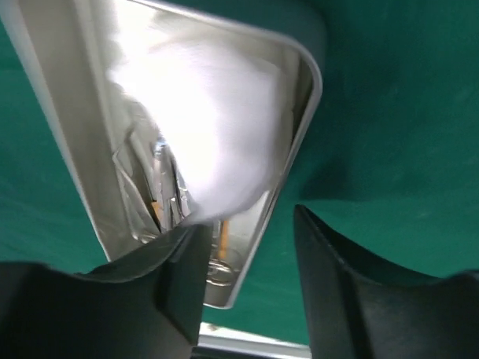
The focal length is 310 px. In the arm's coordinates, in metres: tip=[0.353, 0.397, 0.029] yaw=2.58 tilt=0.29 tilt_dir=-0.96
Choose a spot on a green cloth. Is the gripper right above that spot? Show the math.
Green cloth: pixel (396, 166)
Going straight down, the gripper lands at: (254, 208)
Gap right in the picture ≈ 0.058 m
Gap up in the picture ≈ 0.030 m
Picture right, in the arm's axes = (cos(yaw), sin(yaw)) = (cos(2.58), sin(2.58)) = (-0.846, 0.533)
Picture up, in the arm's axes = (-sin(yaw), cos(yaw)) = (-0.533, -0.846)
Move = gap right × picture right + gap up × picture up = 0.058 × (-0.846, 0.533) + 0.030 × (-0.533, -0.846) = (-0.065, 0.006) m
Goal = tip + move = (0.353, 0.397) + (-0.065, 0.006) = (0.288, 0.403) m
Length of the move = √((-0.065)² + 0.006²) = 0.065 m
Lined up (within 0.02 m)? 0.065 ≥ 0.02, so no
